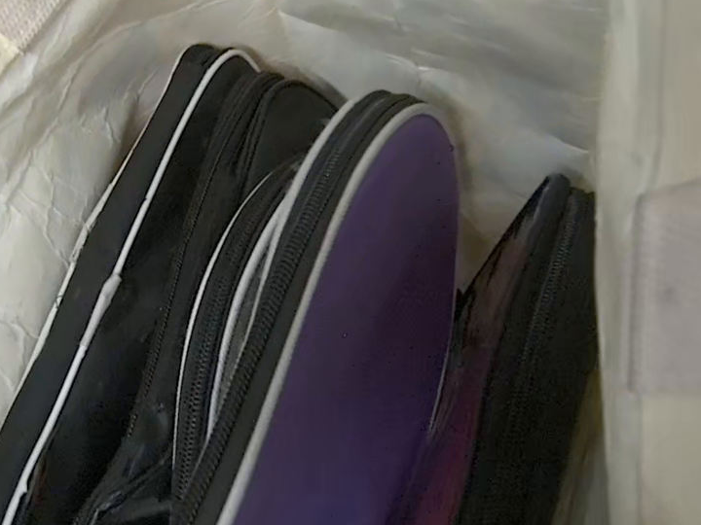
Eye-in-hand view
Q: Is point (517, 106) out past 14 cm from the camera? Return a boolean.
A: True
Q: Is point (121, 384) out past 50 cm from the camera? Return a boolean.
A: False
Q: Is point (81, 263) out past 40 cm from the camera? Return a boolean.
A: False
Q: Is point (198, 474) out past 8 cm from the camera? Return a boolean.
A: True
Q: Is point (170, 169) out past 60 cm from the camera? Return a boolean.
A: False
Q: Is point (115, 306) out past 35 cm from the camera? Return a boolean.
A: False
